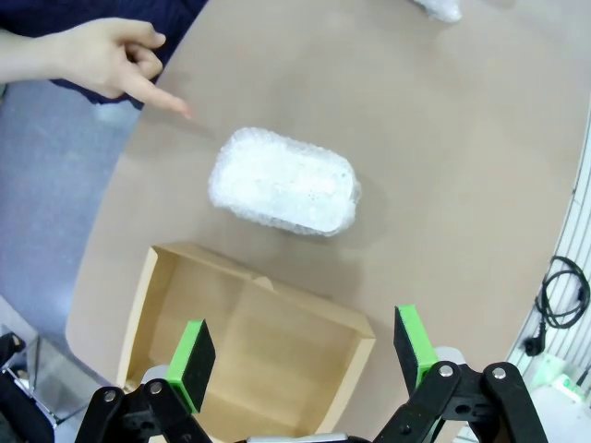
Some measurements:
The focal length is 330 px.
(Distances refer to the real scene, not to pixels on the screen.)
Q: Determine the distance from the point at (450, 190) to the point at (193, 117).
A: 33.6 cm.
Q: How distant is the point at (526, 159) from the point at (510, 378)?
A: 40.2 cm.
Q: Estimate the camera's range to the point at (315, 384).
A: 39.1 cm.
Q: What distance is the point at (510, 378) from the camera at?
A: 8.2 cm.
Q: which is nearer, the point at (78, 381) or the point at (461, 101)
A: The point at (461, 101).
